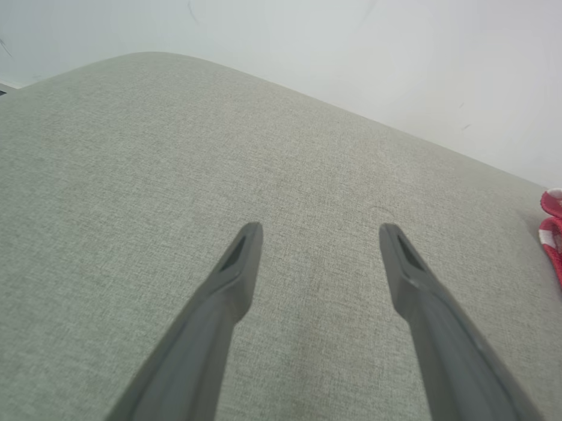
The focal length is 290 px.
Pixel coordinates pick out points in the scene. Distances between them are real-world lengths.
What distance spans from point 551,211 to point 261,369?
0.297 metres

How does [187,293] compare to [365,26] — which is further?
[365,26]

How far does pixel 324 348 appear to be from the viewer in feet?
0.505

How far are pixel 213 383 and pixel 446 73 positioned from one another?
63.6cm

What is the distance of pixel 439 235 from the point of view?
229mm

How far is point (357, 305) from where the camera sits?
0.566 ft

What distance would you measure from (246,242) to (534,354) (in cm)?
21.3

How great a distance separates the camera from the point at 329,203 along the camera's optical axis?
0.232 meters

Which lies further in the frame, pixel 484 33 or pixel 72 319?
pixel 484 33

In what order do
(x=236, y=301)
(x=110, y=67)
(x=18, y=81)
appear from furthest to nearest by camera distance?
1. (x=18, y=81)
2. (x=110, y=67)
3. (x=236, y=301)

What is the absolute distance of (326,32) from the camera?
537mm

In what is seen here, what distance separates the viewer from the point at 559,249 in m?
0.236

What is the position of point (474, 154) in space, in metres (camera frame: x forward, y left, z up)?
(0.588, -0.419, 0.124)

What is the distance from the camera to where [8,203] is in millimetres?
184

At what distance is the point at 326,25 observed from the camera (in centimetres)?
53.0

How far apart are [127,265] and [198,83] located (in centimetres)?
26.4

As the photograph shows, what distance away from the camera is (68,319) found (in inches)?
5.77

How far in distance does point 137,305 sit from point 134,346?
21 mm

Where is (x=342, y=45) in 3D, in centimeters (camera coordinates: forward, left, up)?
(54.2, -11.7, 31.0)

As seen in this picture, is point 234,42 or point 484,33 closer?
point 484,33

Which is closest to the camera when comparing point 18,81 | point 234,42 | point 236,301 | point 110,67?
point 236,301

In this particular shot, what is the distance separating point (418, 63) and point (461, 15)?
9.8 centimetres

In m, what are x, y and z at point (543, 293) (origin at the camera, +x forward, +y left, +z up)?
(0.206, -0.212, -0.068)
